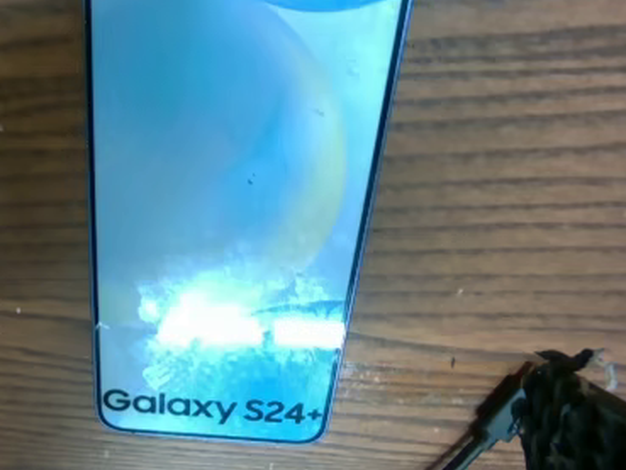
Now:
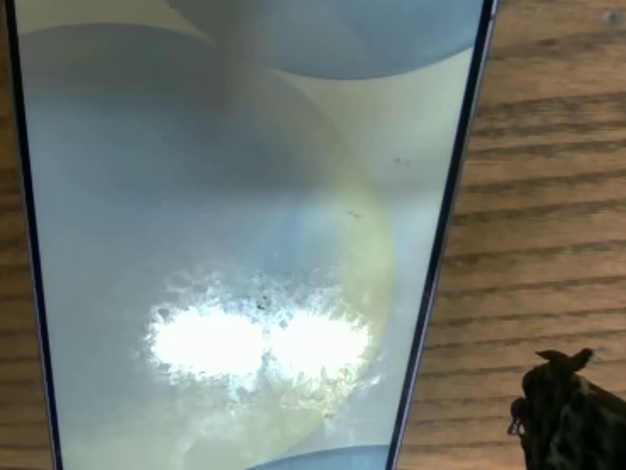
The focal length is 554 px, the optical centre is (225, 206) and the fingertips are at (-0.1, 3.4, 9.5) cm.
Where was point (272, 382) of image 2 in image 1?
[258, 245]
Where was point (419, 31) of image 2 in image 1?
out of view
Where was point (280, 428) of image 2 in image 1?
[263, 283]
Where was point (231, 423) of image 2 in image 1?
[227, 278]
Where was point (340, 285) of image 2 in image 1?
[309, 168]
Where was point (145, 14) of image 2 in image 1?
out of view
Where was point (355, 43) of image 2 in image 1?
out of view
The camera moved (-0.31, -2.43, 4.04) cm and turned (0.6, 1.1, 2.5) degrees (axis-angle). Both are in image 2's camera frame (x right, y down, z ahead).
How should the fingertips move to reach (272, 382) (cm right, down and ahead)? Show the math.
In image 1: (258, 245)
Lens distortion: small
With the camera's turn undone = (258, 245) rotated by (-0.6, -1.1, -2.5) degrees = (249, 250)
Parallax in y = 250 − 382 = -132 px
Pixels from centre = 250 − 206 = 44 px
Depth = (focal length × move down − pixels from centre × move ahead) / parallax = (554 × (-2.43) − 44 × 4.04) / (-132) = (-1346.22 − 177.76) / (-132) = -1523.98 / (-132) = 11.5 cm
Right of the camera = (x − centre x) × depth / focal length = (272 − 225) × 11.5 / 554 = 1.0 cm
Down from the camera = (y − centre y) × depth / focal length = (382 − 206) × 11.5 / 554 = 3.7 cm
Offset = (right, down, depth) − fingertips = (1.0, 3.7, 11.5) − (-0.1, 3.4, 9.5) = (1.1, 0.3, 2.0) cm
Between the fingers? no
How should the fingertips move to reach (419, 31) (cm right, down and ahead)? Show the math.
In image 1: out of view, so can't triangulate
Depth ≈ 8.7 cm
Right of the camera = (x − centre x) × depth / focal length = (419 − 225) × 8.7 / 554 = 3.0 cm
Down from the camera = (y − centre y) × depth / focal length = (31 − 206) × 8.7 / 554 = -2.7 cm
Offset = (right, down, depth) − fingertips = (3.0, -2.7, 8.7) − (-0.1, 3.4, 9.5) = (3.1, -6.1, -0.8) cm
Between the fingers? no
